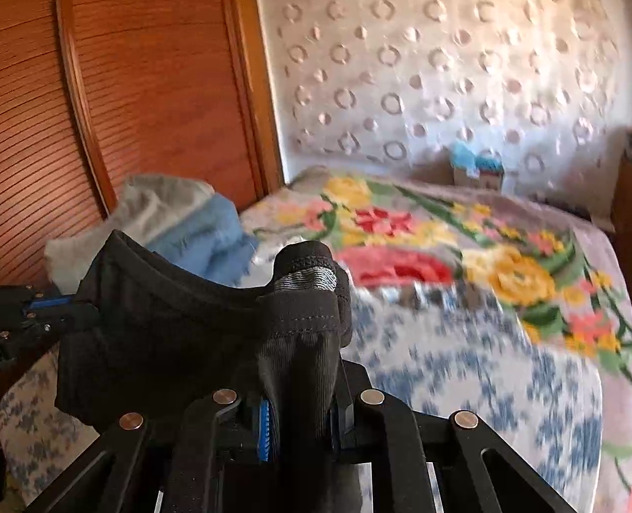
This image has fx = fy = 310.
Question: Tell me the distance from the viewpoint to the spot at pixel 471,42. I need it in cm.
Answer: 126.0

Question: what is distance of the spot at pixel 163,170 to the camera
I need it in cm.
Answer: 88.8

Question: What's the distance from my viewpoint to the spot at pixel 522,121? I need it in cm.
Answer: 136.7

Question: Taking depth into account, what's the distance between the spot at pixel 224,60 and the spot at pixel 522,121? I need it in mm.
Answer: 1594

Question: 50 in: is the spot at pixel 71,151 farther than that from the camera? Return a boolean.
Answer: False

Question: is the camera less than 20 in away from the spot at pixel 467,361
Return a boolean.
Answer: True

